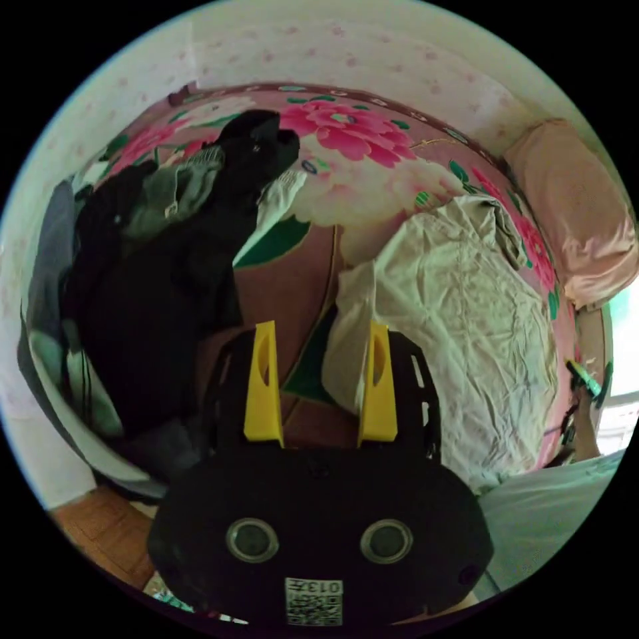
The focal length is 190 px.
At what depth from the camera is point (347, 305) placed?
218 millimetres

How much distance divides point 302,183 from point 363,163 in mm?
197

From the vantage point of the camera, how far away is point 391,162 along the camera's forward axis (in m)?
0.363

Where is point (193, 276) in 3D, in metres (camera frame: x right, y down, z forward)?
(-0.143, -0.055, 0.176)

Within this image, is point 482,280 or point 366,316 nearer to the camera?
point 366,316

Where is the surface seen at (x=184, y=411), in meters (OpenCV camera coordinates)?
(-0.158, 0.098, 0.167)

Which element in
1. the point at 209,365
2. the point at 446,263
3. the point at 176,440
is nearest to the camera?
the point at 176,440

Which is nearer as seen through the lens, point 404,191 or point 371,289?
point 371,289

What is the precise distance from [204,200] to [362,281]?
0.872 feet

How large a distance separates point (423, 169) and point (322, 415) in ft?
2.150

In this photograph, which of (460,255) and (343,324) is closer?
(343,324)

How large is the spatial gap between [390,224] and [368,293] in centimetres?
19.0

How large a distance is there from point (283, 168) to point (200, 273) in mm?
222

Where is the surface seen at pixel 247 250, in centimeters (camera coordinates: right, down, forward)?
(-11.1, -11.2, 25.6)

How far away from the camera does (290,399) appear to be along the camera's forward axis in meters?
0.218

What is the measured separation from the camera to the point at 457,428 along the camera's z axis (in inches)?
9.09

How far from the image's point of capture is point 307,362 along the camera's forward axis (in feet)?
0.759

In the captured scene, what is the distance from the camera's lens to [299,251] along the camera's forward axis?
266 mm

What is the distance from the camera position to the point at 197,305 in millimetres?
192

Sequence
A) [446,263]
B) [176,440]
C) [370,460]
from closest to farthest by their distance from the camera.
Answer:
[370,460] < [176,440] < [446,263]

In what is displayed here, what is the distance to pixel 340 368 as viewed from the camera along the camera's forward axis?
0.208 m

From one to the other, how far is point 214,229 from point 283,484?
25.8 centimetres

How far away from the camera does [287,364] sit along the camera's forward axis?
8.95 inches
